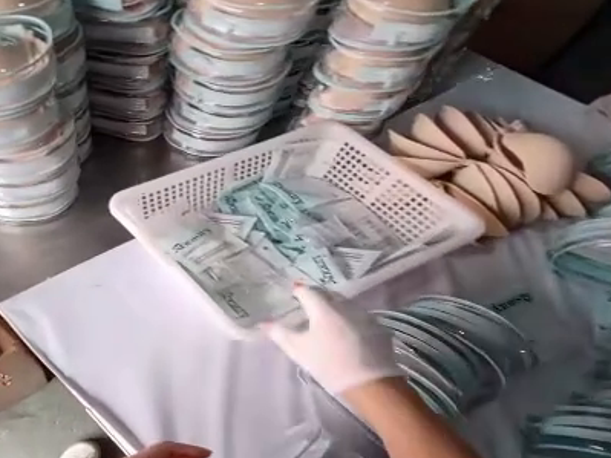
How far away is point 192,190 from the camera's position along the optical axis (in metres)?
0.698

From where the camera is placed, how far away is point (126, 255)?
623 mm

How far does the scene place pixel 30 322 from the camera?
56.8 centimetres

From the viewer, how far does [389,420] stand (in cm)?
38.1

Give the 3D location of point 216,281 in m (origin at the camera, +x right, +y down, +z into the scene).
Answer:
(-0.114, 0.088, 0.633)

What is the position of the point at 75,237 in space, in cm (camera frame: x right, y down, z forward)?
(-42.8, 1.3, 85.7)

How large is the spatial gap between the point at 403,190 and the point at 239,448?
20.11 inches

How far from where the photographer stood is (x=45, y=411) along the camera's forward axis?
1092 mm

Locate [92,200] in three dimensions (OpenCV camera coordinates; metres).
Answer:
(-0.378, -0.078, 0.837)

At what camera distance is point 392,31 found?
672mm

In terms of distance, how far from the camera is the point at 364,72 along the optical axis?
0.721m

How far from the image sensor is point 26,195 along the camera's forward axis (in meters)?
0.616

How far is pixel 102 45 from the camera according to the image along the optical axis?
2.136ft
